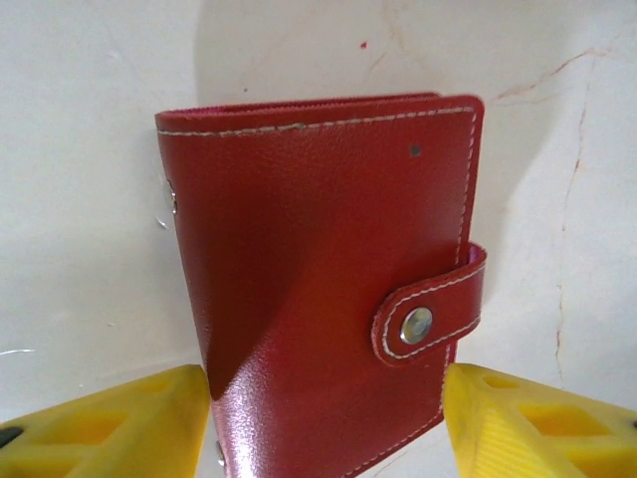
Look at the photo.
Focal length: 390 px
Q: To line the hand up with the card holder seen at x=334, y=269, how far left or right, and how far up or down? Answer in a sentence.
A: To line the gripper up with the card holder, it should move 2 millimetres right and 30 millimetres up.
Q: From this vantage point, how far off is the card holder? Tell me briefly.
A: The scene depth at the card holder is 84 millimetres.
